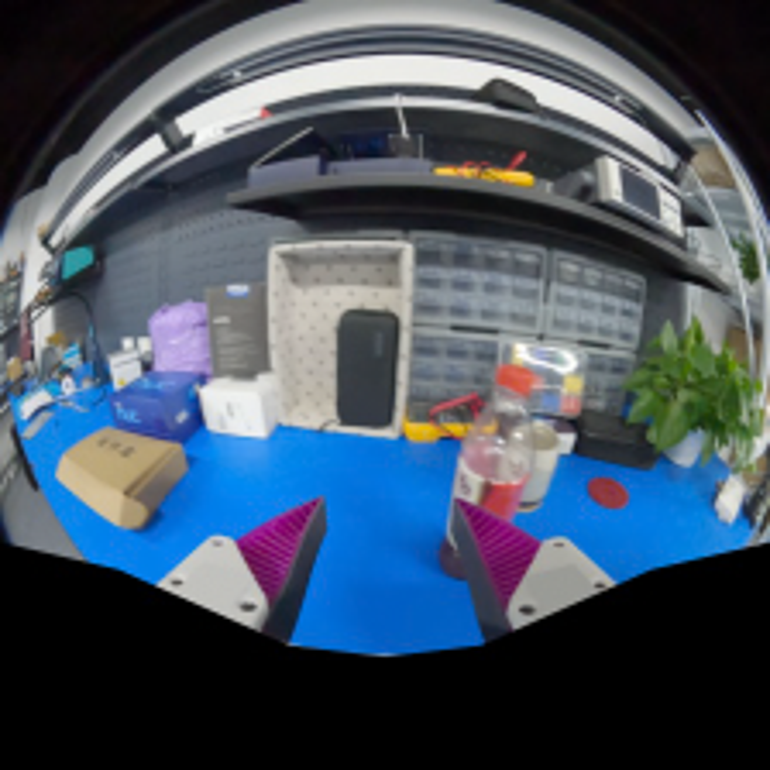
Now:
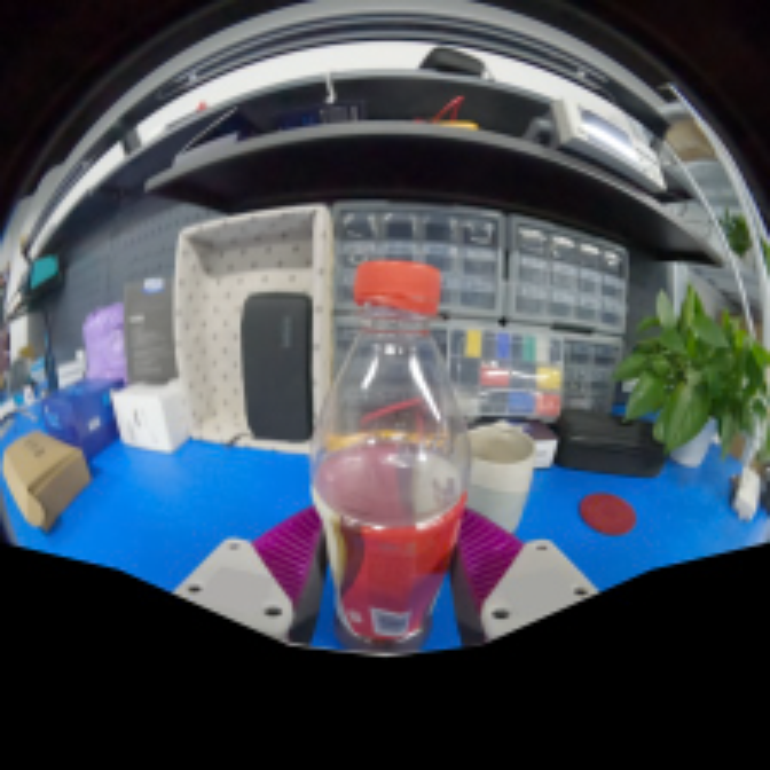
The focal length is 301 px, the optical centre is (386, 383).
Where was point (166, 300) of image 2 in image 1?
[254, 306]
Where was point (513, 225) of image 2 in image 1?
[554, 258]
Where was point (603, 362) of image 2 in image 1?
[617, 372]
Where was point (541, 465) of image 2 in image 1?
[563, 452]
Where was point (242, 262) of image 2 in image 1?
[328, 277]
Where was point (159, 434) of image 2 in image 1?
[255, 424]
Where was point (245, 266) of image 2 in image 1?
[332, 280]
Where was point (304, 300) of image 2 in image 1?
[393, 319]
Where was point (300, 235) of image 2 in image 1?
[383, 259]
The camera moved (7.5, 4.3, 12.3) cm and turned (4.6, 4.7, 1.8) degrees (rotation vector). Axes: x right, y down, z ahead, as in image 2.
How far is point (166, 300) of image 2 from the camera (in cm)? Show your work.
In image 1: (254, 306)
Lens distortion: too large to triangulate
Depth ≈ 41.0 cm
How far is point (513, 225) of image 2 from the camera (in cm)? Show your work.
In image 1: (554, 258)
Lens distortion: too large to triangulate
Depth ≈ 40.4 cm
